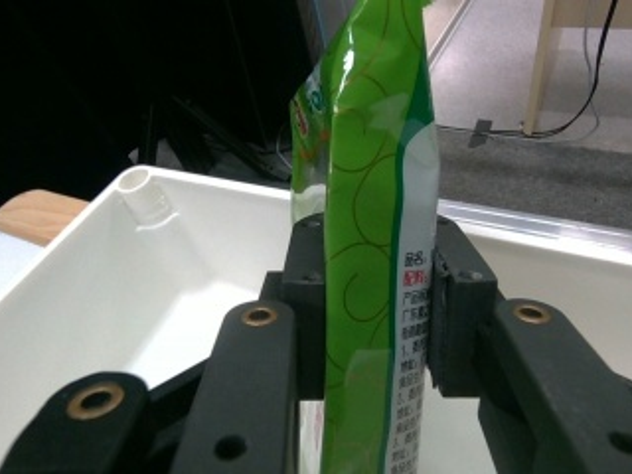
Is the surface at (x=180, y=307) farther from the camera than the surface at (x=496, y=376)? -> Yes.
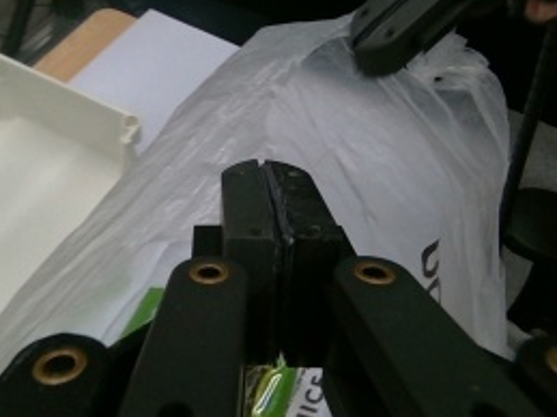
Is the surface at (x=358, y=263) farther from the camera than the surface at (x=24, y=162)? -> No.
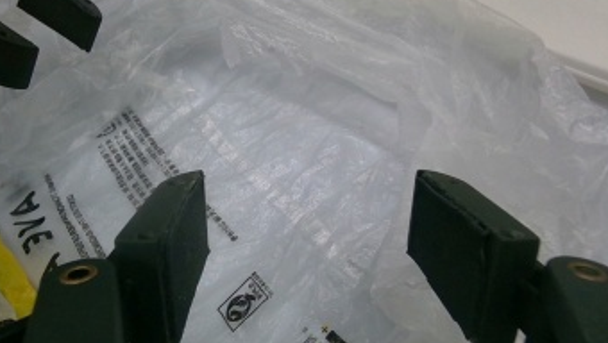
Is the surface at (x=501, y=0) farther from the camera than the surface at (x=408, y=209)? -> Yes.
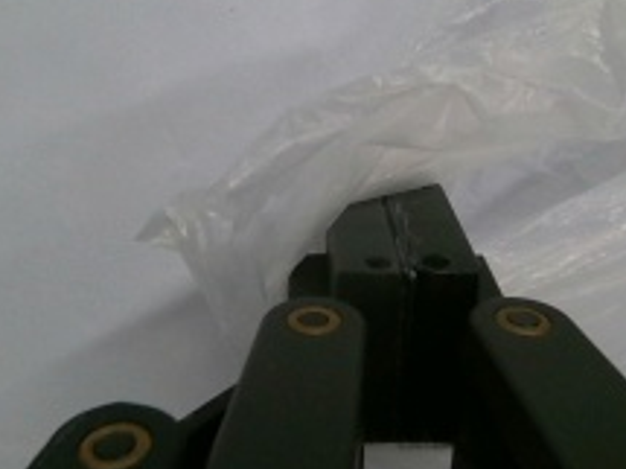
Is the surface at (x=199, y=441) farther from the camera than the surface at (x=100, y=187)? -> No.
